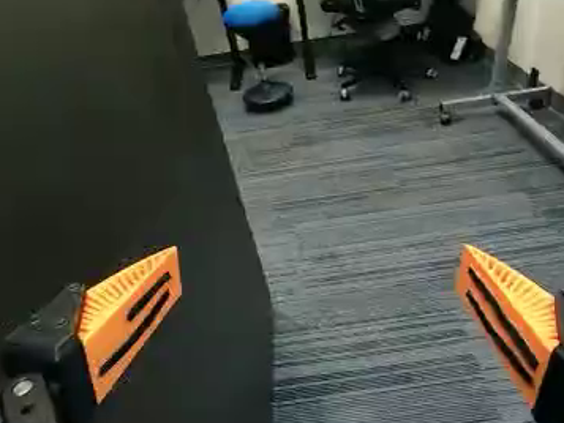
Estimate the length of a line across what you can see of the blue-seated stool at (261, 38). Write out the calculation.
True size ≈ 62.1 cm
Edge pixels: (252, 1), (280, 108)
Size in pixels = √((280 − 252)² + (108 − 1)²) = 111 px
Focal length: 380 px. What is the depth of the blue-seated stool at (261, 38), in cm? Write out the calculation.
Distance = focal length × true size ÷ size in pixels = 380 × 62.1 ÷ 111 = 212.6 cm
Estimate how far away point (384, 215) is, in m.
1.485
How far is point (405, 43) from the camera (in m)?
3.047
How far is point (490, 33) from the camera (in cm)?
244.9
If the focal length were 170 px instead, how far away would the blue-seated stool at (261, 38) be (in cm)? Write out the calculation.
Distance = focal length × true size ÷ size in pixels = 170 × 62.1 ÷ 111 = 95.1 cm
